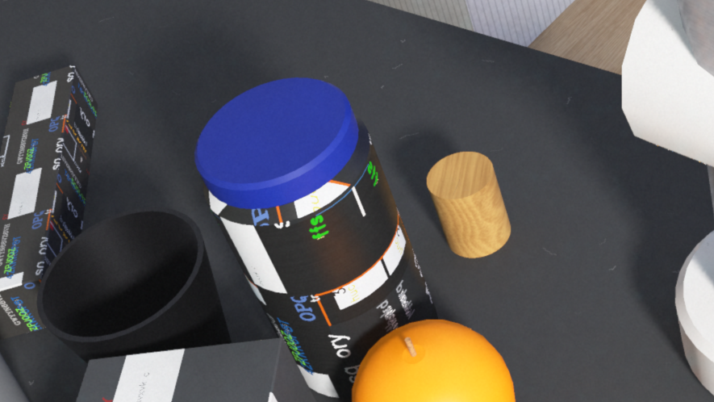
How far does the camera sit from the cylinder seen at (x=469, y=204)?
Answer: Around 61.8 cm.
Now determine: the box seen at (x=39, y=188) or point (x=257, y=190), which is farther from the camera?
Answer: The box seen at (x=39, y=188).
How far away does the cup seen at (x=133, y=288) sit from the point where this was shot?
Answer: Around 65.6 cm.
Is the jar seen at (x=312, y=224) more than 80 cm from where the picture was taken? Answer yes or no.
Answer: No.
What's the depth to point (x=571, y=329)?
Answer: Around 59.1 cm.
